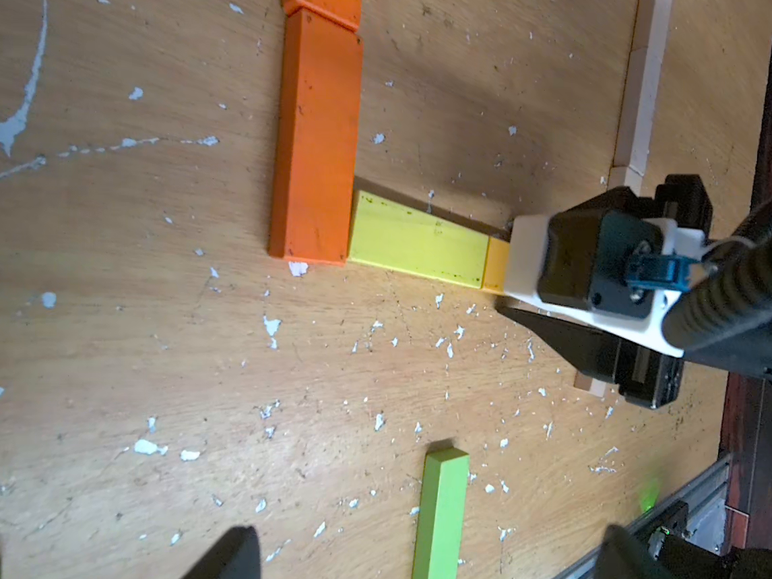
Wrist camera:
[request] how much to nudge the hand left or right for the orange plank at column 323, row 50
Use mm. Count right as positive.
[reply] -37
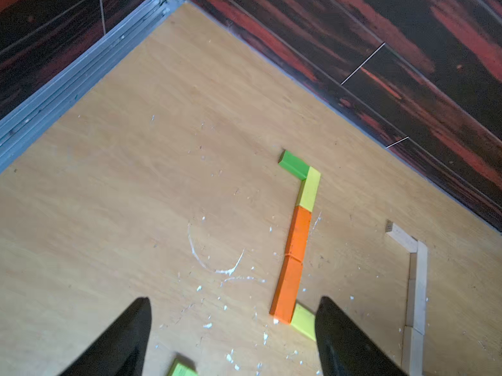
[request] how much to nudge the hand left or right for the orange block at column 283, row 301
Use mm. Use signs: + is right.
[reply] 84
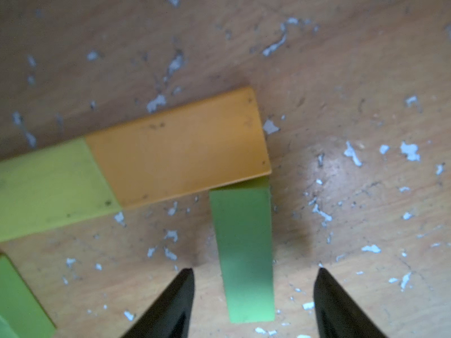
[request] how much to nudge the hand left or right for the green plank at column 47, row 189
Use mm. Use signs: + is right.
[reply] -79
